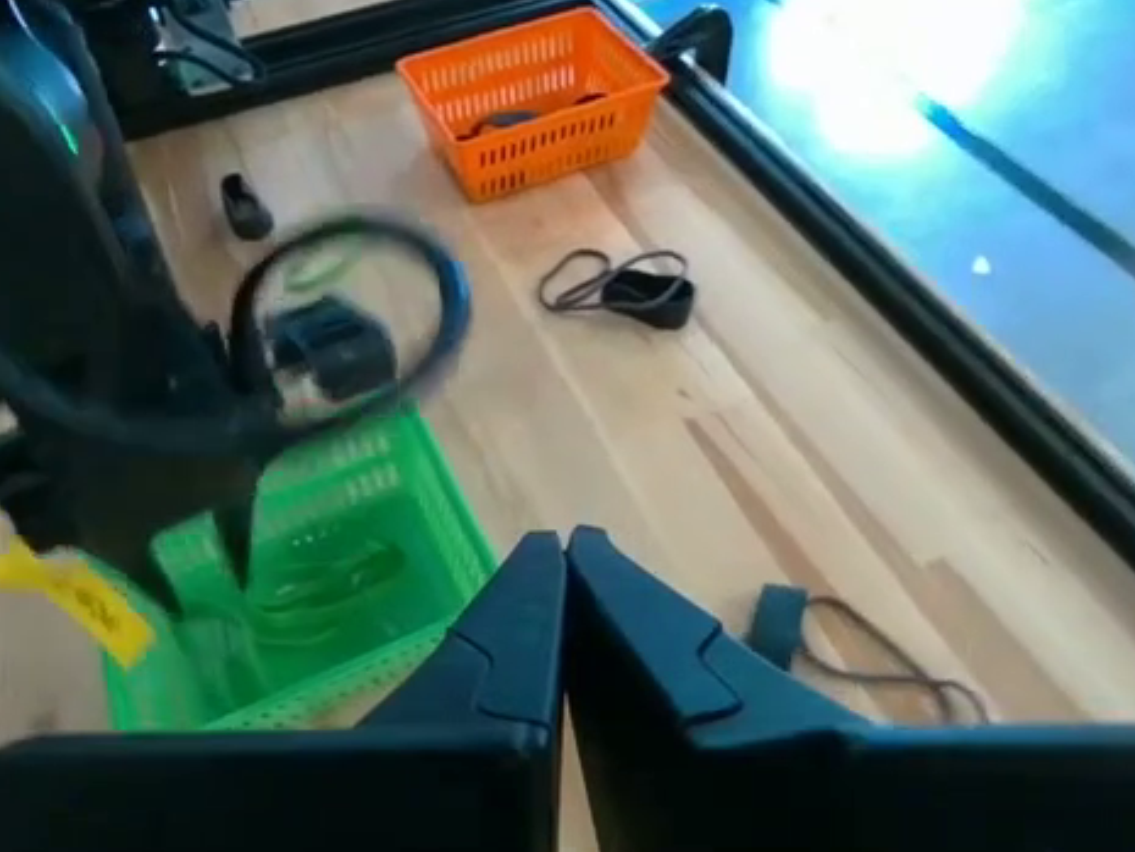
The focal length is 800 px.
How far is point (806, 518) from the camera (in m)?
0.377
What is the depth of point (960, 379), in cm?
41.2
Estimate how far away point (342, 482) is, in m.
0.378
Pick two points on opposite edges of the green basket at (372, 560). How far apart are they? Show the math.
Physical span ≈ 15.1 cm
Edge pixels: (108, 686), (464, 503)
Span in pixels = √((464 - 108)² + (686 - 503)²) = 400 px
